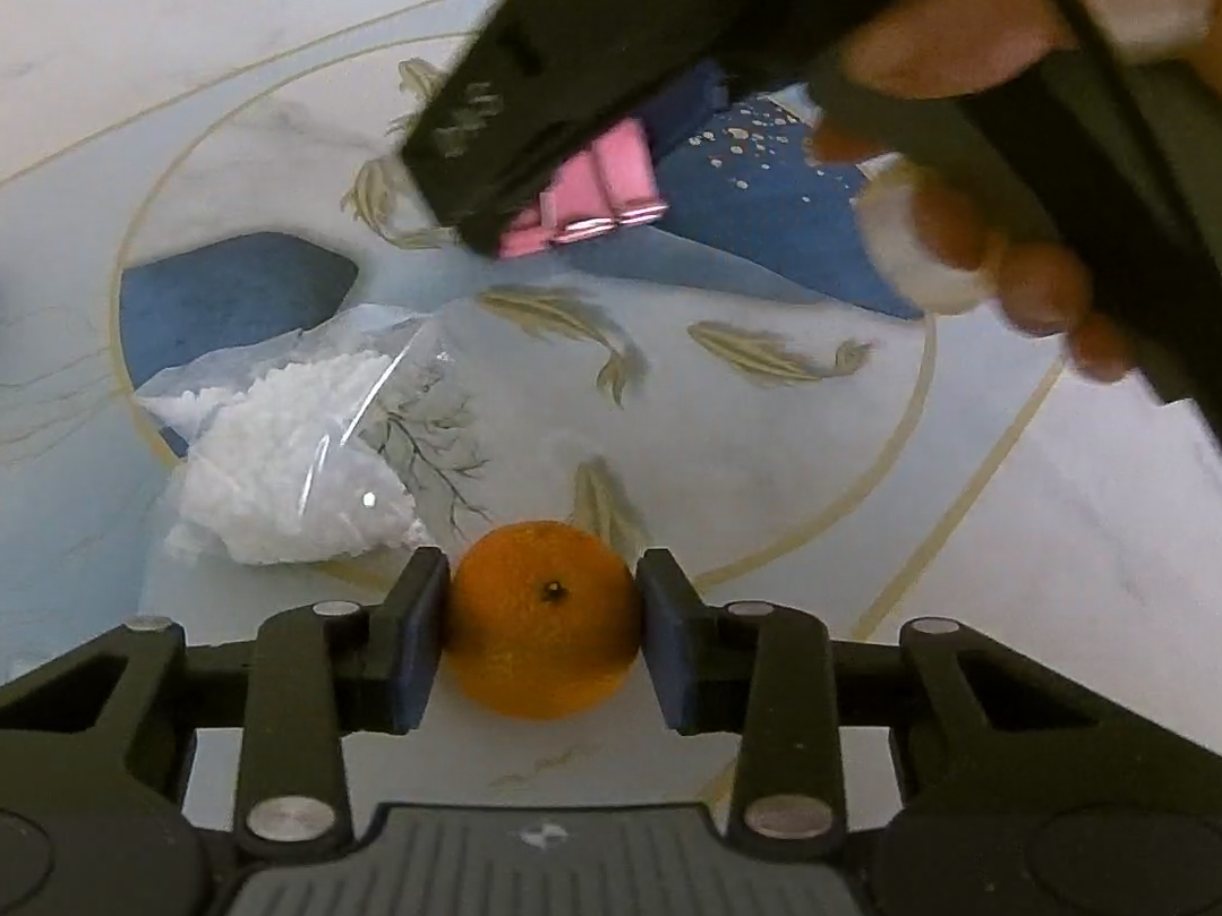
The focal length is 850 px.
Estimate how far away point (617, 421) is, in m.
0.204
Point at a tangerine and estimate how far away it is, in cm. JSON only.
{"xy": [543, 621], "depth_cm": 13.2}
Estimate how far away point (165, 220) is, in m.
0.248
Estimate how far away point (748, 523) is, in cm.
18.7
